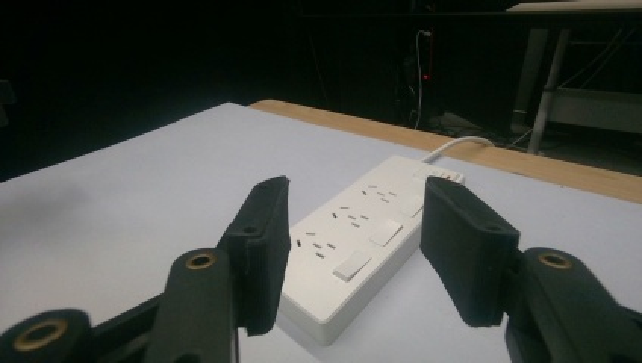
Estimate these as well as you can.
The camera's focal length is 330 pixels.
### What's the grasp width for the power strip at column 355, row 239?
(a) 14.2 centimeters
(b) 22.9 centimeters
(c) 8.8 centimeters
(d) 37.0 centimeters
(c)

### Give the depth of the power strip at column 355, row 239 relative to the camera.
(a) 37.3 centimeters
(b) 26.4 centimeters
(b)

